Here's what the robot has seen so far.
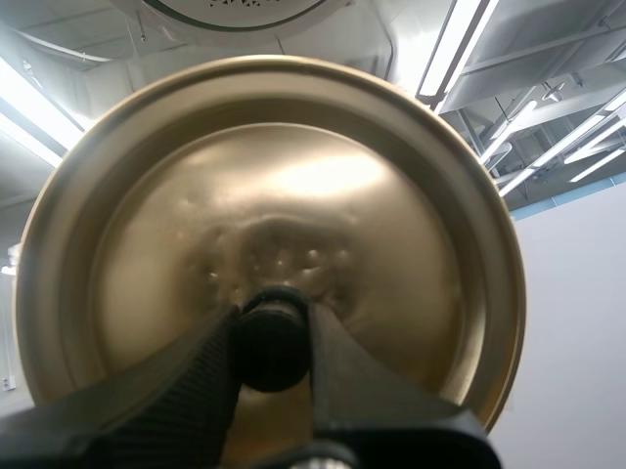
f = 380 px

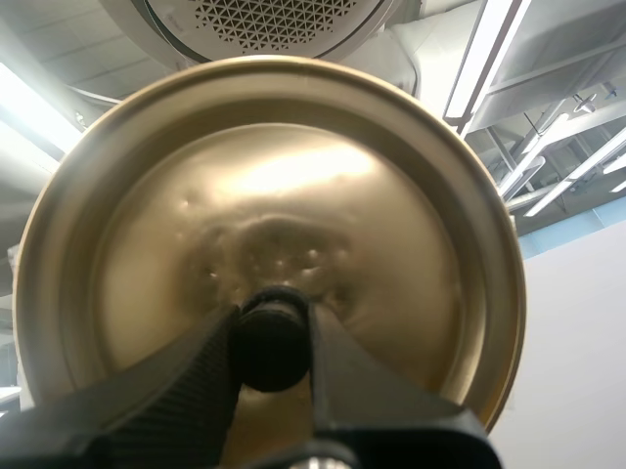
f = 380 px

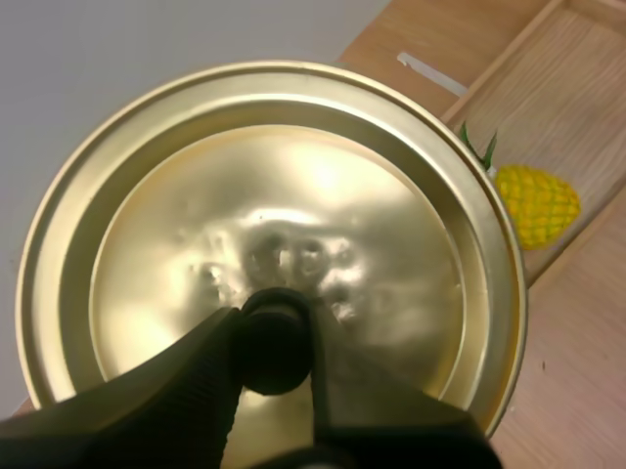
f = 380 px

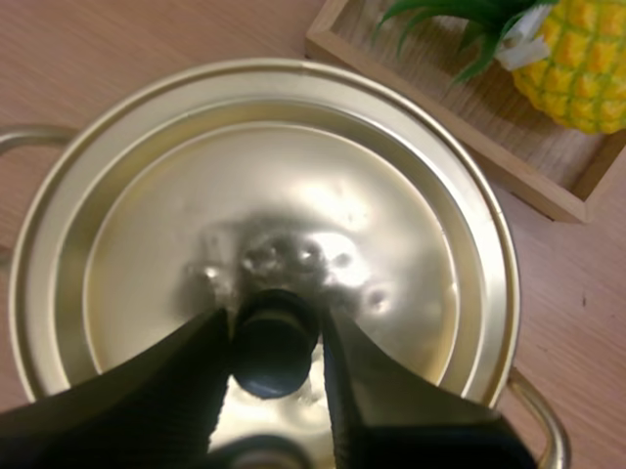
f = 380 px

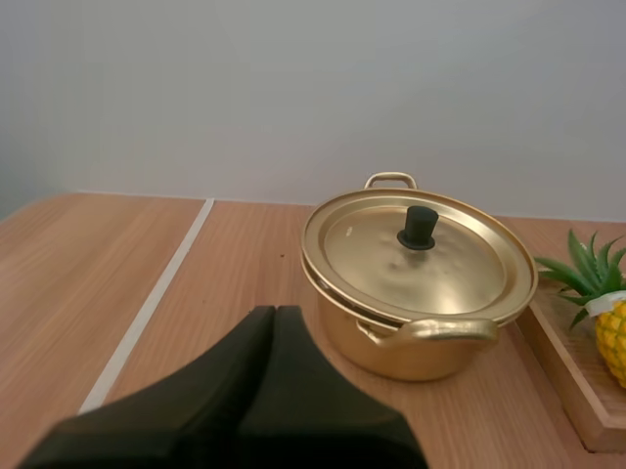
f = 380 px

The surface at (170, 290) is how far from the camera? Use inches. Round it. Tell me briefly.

Close to 13 inches.

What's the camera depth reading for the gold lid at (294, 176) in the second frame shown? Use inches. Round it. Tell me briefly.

Approximately 6 inches.

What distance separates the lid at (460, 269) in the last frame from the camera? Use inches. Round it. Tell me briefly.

Roughly 10 inches.

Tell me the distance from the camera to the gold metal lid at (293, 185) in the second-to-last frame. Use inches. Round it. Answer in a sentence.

The camera is 6 inches from the gold metal lid at (293, 185) in the second-to-last frame.

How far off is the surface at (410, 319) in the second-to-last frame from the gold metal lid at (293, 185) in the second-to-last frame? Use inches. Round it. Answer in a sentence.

My estimate is 3 inches.

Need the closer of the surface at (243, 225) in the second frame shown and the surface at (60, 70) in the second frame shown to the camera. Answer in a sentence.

That would be the surface at (243, 225) in the second frame shown.

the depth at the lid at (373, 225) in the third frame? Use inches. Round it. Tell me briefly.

6 inches, roughly.

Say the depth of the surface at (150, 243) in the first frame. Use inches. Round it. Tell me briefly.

6 inches.

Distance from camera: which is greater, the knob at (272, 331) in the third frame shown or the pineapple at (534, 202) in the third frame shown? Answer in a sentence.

The farther one is the pineapple.

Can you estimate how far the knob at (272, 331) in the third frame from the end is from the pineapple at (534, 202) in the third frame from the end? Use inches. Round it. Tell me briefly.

Roughly 9 inches in a straight line.

